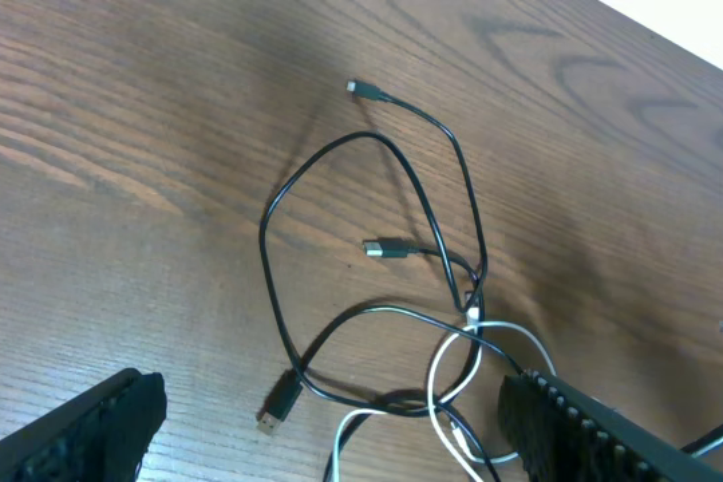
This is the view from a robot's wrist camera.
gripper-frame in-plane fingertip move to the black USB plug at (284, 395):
Left 3.6cm and down 16.0cm.
